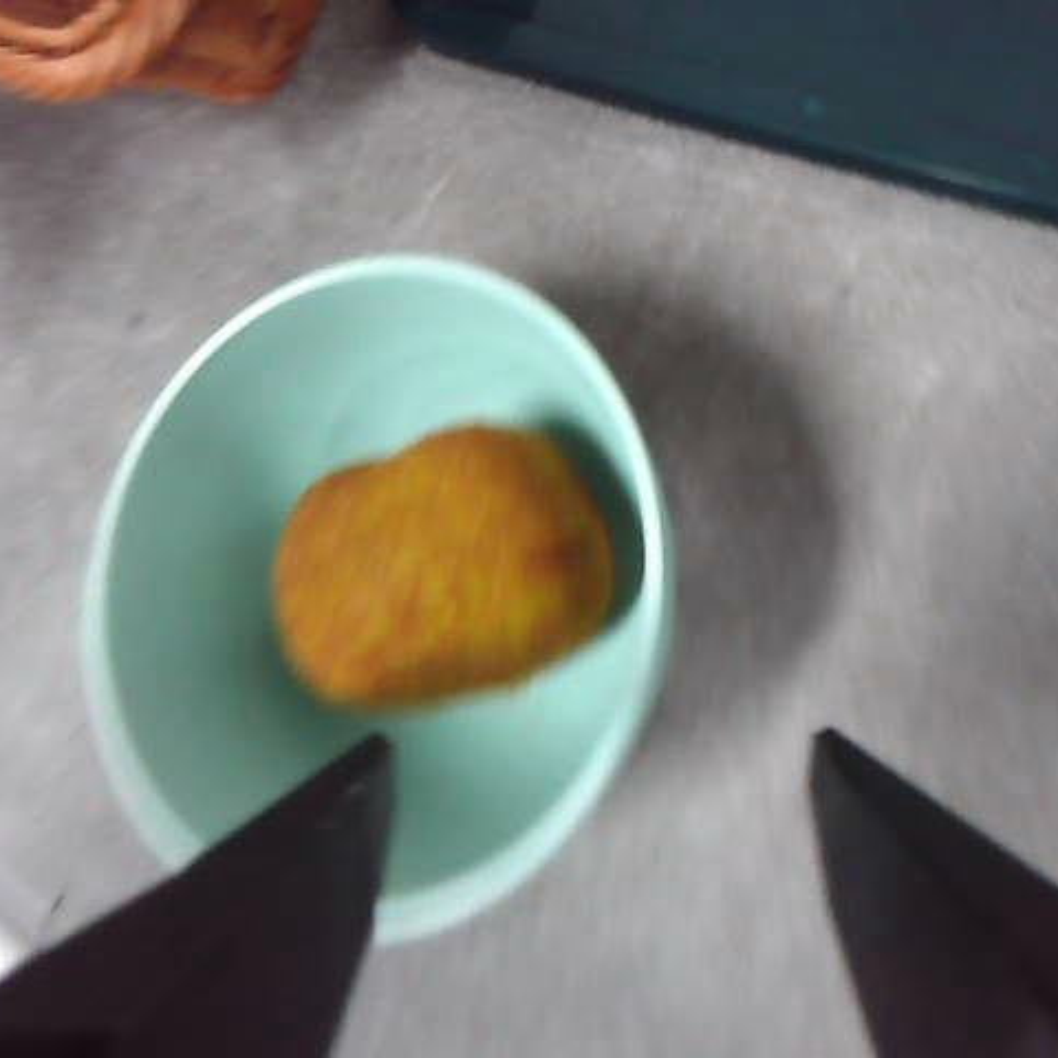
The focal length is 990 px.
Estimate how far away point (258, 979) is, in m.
0.085
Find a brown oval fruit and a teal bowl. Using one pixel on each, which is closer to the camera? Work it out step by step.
Brown oval fruit: at (444, 567), depth ≈ 18.3 cm
Teal bowl: at (371, 353), depth ≈ 21.1 cm
Compare the depths: 18.3 < 21.1
Answer: brown oval fruit
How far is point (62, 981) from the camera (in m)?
0.072
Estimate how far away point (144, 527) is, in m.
0.207
